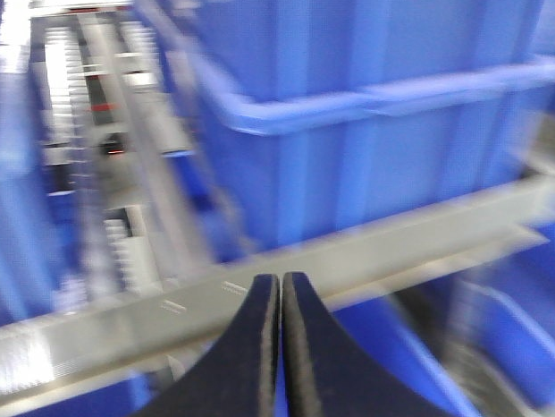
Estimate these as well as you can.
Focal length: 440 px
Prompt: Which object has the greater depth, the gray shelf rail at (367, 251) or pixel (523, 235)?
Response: pixel (523, 235)

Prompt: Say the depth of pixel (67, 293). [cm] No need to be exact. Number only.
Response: 42

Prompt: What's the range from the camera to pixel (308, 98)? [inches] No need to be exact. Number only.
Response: 16

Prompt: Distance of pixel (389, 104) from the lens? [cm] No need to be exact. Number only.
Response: 41

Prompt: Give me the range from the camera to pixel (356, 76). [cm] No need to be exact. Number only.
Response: 41

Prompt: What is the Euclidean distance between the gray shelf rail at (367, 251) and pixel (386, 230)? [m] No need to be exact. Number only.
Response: 0.03

